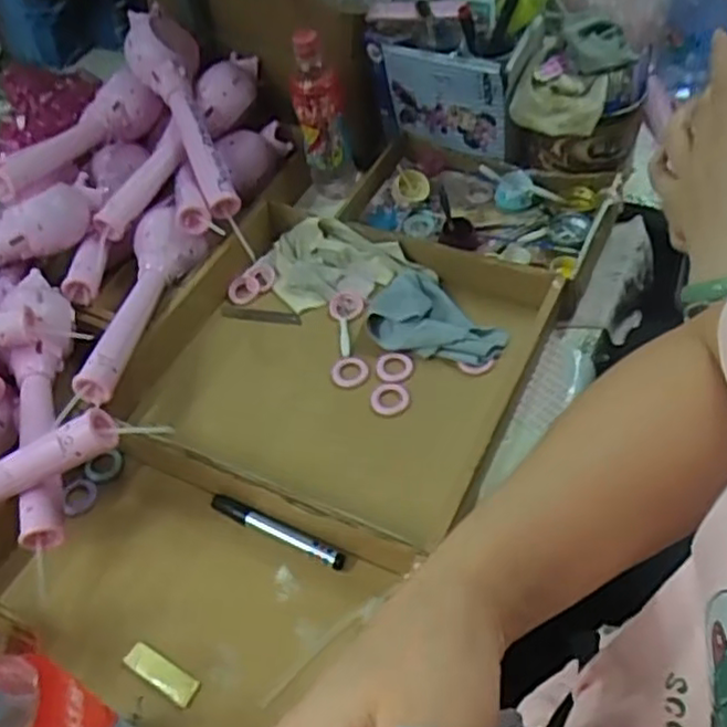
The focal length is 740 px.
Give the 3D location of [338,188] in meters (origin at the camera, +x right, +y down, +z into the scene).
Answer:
(-0.032, -0.225, 0.949)

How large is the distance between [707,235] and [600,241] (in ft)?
1.14

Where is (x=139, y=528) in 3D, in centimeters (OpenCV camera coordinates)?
(-20.4, 15.0, 67.3)

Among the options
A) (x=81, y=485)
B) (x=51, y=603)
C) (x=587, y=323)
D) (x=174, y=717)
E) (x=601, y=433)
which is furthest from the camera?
(x=587, y=323)

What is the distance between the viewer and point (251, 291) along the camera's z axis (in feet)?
2.79

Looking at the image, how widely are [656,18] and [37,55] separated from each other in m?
0.94

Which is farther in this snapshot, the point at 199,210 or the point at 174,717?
the point at 199,210

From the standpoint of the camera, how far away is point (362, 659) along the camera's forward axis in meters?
0.23

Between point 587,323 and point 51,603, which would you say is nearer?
point 51,603

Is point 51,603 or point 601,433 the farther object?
point 51,603

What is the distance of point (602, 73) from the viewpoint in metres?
0.85

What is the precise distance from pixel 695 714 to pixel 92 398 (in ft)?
1.88

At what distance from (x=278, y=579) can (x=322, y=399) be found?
19.4 centimetres

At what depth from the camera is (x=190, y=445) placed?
0.67 metres

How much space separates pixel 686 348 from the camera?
355mm

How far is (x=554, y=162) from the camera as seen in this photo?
2.950ft

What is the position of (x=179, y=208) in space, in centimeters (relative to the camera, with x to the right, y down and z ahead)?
(-20.2, -17.1, 81.2)

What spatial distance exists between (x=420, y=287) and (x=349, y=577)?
0.32 metres

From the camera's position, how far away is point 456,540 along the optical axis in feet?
0.91

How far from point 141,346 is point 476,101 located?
1.556ft

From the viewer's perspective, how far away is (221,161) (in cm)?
84.7

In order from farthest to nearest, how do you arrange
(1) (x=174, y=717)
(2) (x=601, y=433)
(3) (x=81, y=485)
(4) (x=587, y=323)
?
(4) (x=587, y=323) → (3) (x=81, y=485) → (1) (x=174, y=717) → (2) (x=601, y=433)

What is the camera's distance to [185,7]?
89.3 cm
